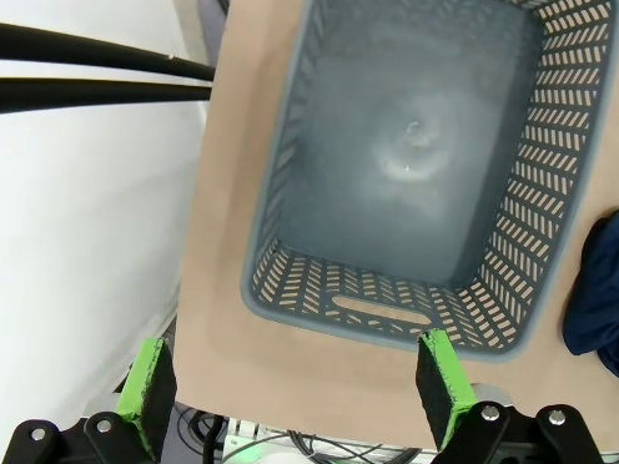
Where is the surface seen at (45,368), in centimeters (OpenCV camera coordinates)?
(-37.8, 19.7, 55.3)

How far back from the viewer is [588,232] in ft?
1.377

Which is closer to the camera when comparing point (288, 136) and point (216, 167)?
point (288, 136)

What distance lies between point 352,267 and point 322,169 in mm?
98

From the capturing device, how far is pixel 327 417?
0.493 metres

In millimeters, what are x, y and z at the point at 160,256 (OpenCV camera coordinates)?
(-322, 54, 944)

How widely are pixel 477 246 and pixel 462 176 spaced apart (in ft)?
0.236

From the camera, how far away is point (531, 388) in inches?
18.79

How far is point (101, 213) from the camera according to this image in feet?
2.364

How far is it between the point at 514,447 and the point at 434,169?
342 mm

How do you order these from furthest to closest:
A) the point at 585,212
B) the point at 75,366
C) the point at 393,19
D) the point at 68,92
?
the point at 75,366 > the point at 585,212 > the point at 393,19 > the point at 68,92

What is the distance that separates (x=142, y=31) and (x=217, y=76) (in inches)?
27.49

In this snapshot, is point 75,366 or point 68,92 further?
point 75,366

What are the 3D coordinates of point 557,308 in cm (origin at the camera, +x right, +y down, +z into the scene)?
(27.4, 8.7, 44.6)

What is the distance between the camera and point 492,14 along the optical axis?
36.1cm

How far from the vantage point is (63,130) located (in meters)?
0.626

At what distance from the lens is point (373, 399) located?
1.589ft

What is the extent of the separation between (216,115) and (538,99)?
29.8cm

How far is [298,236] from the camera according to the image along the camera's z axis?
16.90 inches

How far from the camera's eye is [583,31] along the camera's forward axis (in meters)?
0.294

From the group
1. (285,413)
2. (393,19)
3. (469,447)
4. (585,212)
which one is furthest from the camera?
(285,413)

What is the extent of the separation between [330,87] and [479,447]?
1.155ft

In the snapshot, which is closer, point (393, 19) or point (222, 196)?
point (393, 19)
